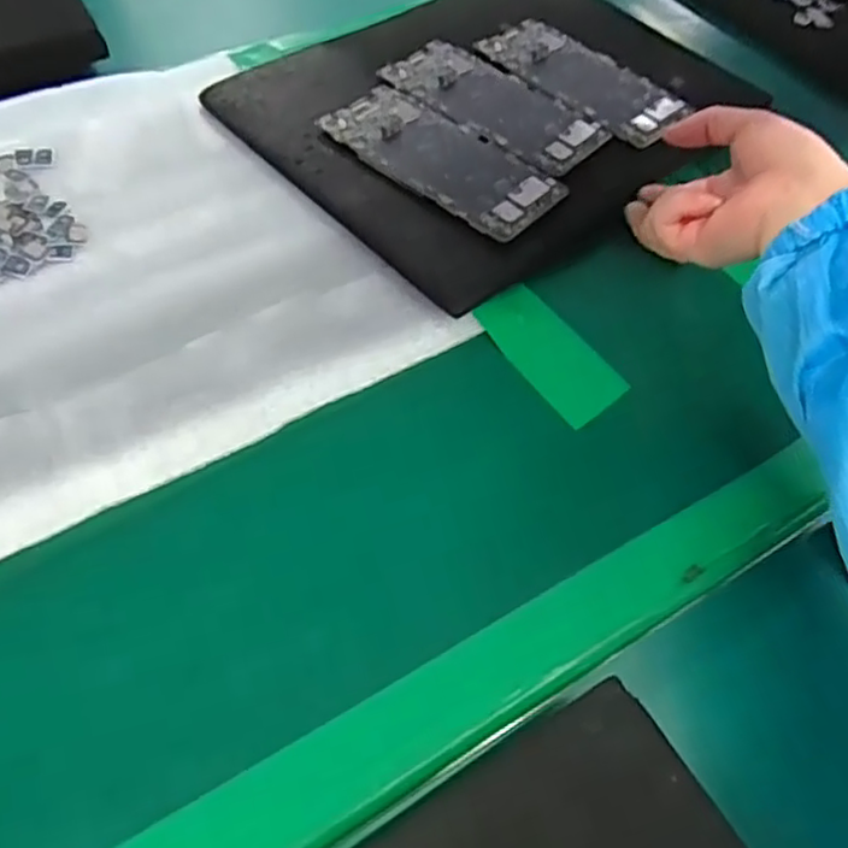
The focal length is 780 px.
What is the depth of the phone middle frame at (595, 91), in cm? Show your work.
Opposite edges: (492, 36), (661, 137)
True span ≈ 14.4 cm
Apparent span = √((661 - 492)² + (137 - 36)²) = 197 px
Depth = focal length · true span / apparent span = 780 · 14.4 / 197 = 57.0 cm
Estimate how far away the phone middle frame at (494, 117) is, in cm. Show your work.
Opposite edges: (408, 56), (587, 157)
True span ≈ 14.4 cm
Apparent span = √((587 - 408)² + (157 - 56)²) = 206 px
Depth = focal length · true span / apparent span = 780 · 14.4 / 206 = 54.5 cm
